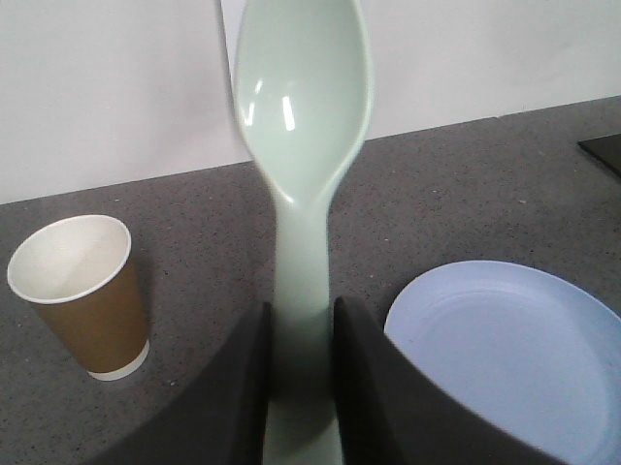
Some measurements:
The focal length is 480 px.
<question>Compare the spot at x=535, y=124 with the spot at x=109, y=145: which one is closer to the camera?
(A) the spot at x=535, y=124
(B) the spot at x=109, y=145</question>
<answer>(B) the spot at x=109, y=145</answer>
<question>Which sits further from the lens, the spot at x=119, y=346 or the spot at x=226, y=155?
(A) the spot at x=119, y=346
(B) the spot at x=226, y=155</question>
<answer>(B) the spot at x=226, y=155</answer>
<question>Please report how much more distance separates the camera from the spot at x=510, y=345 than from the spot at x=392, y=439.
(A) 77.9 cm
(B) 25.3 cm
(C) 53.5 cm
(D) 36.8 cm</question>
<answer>(D) 36.8 cm</answer>
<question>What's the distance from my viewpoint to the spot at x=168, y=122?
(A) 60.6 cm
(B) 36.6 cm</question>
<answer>(A) 60.6 cm</answer>
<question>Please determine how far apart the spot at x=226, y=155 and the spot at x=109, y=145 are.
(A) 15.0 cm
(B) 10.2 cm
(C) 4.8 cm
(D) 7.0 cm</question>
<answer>(A) 15.0 cm</answer>
